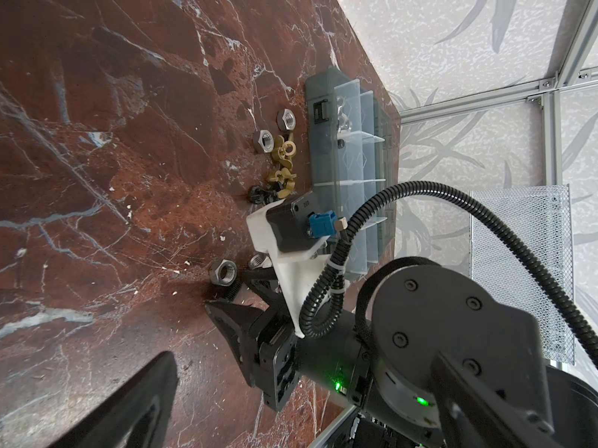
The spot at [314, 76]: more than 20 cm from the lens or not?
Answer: yep
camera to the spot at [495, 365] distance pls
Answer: about 9.8 cm
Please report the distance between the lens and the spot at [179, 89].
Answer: about 22.4 cm
